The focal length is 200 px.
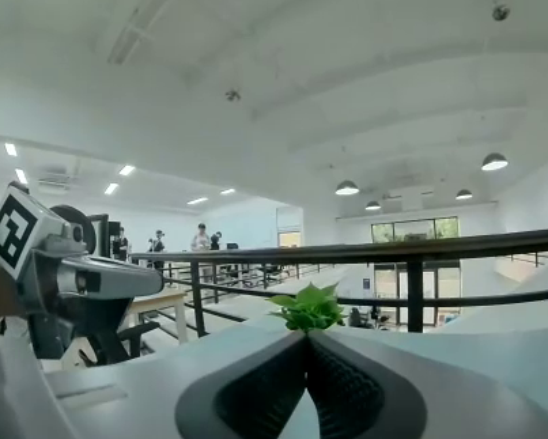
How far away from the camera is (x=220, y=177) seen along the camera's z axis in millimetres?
3877

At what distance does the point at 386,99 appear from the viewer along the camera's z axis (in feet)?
10.778

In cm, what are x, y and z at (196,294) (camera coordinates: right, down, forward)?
(-57.9, 53.7, 144.3)

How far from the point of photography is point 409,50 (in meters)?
2.163

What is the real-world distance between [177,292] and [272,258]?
29.17 inches

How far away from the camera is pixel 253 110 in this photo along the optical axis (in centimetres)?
393.2

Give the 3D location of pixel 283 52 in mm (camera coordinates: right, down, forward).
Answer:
(55, -2437, 2577)

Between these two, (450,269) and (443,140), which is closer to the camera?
(443,140)

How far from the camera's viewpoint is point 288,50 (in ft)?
8.351

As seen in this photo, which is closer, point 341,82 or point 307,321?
point 307,321

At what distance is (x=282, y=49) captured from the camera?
252.8 centimetres

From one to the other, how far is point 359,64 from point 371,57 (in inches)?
8.81

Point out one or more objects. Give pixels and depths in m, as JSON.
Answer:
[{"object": "black railing", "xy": [418, 257], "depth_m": 0.621}, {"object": "plant", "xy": [310, 307], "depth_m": 0.408}]

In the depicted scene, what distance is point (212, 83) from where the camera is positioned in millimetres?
3097

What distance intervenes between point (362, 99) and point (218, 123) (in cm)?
272.8

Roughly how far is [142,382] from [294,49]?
11.758 feet

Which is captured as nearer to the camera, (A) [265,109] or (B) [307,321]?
(B) [307,321]

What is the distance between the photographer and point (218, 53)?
2.517m
